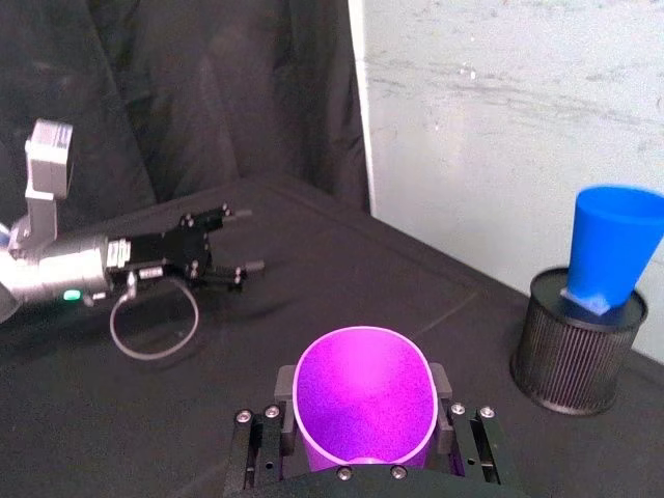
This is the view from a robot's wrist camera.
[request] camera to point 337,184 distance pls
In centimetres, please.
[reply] 103.8 centimetres.
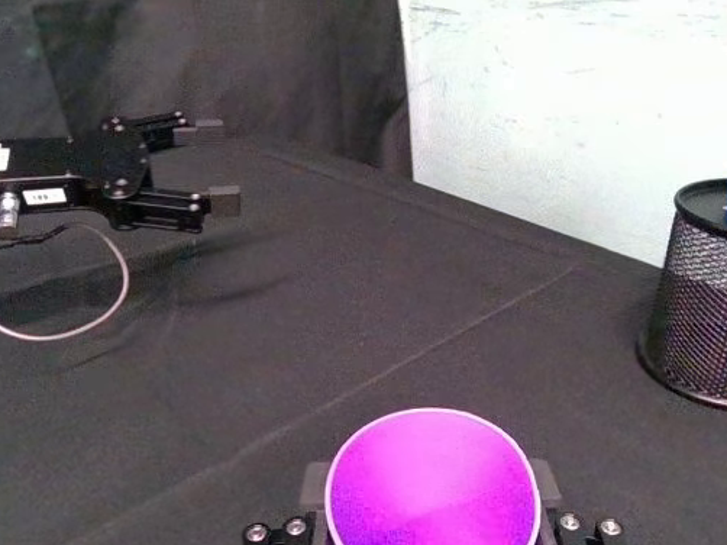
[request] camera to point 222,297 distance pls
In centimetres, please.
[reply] 43.2 centimetres.
